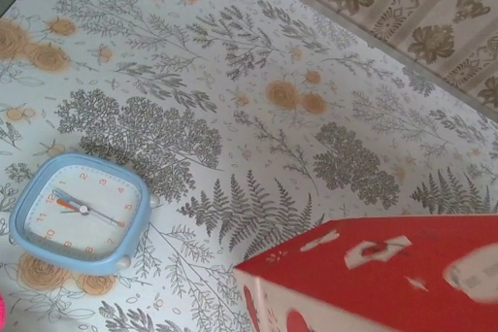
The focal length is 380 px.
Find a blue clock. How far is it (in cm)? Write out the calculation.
Pixel: (81, 215)
Endpoints: (26, 187), (139, 240)
Apparent size = sqrt((139 - 26)**2 + (240 - 187)**2) = 125 px
Actual size ~ 9.4 cm
Distance from the camera = focal length * actual size / apparent size = 380 * 9.4 / 125 = 28.6 cm
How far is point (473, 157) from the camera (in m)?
0.554
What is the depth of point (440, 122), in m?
0.548
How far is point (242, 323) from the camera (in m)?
0.364
